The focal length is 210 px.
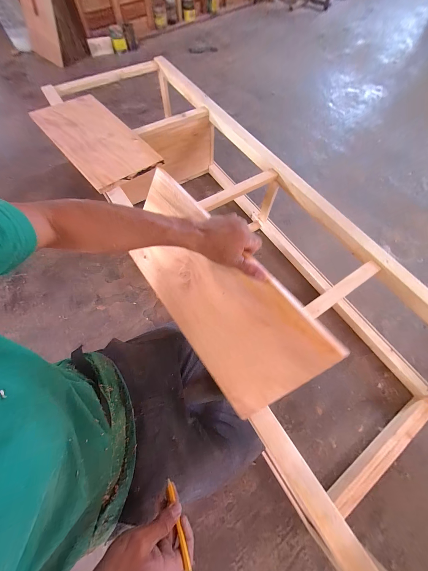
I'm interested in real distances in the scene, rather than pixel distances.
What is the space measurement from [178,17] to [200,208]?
2.349 meters

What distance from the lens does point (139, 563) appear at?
264mm

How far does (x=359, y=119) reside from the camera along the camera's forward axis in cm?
132.5

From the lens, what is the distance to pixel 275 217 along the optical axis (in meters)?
1.023

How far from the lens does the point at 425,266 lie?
3.111 ft

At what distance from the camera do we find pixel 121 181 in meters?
0.667

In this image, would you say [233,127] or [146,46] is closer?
[233,127]

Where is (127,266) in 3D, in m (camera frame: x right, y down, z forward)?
(-0.376, -0.083, 0.917)

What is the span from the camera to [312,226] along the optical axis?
0.994 metres

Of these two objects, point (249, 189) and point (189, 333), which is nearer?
point (189, 333)

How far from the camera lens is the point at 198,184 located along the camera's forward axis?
1.122 metres

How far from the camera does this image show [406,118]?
1348 mm

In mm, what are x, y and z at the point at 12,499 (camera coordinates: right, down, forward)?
(-209, 223, 218)

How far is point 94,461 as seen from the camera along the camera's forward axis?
32.3 centimetres

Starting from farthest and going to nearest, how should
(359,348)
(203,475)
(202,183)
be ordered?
(202,183) → (359,348) → (203,475)

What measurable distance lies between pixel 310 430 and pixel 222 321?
558 mm

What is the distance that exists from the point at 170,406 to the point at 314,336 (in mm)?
361

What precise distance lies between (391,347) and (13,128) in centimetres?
214.1

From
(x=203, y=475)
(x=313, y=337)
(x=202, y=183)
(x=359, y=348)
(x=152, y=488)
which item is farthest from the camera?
(x=202, y=183)

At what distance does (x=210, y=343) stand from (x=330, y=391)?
0.549 meters

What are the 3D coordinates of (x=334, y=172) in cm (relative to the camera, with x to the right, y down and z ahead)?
(66.3, -61.9, 115.3)

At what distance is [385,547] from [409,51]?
2983 millimetres

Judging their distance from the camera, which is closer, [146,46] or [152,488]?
[152,488]
